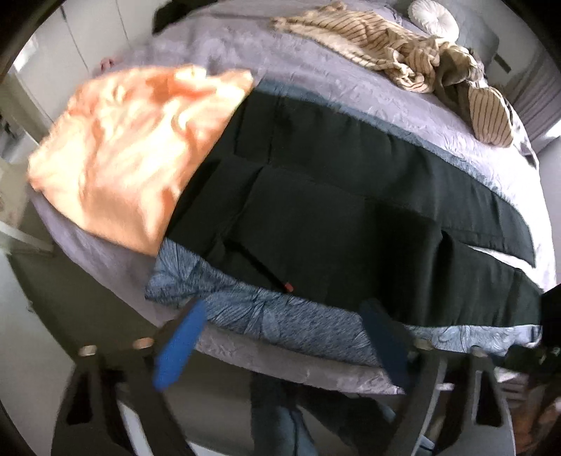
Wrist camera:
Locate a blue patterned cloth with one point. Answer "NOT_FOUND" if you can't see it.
267,316
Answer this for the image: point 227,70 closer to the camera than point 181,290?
No
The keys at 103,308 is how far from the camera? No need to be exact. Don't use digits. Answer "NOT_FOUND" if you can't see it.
NOT_FOUND
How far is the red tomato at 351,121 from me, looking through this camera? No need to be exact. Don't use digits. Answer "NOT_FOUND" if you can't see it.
NOT_FOUND
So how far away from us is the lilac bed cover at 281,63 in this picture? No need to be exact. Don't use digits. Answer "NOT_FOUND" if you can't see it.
Thirty-seven centimetres
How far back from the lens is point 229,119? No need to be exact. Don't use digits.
Twenty-eight centimetres
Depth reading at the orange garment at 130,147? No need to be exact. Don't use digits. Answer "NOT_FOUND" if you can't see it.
Twenty-six centimetres
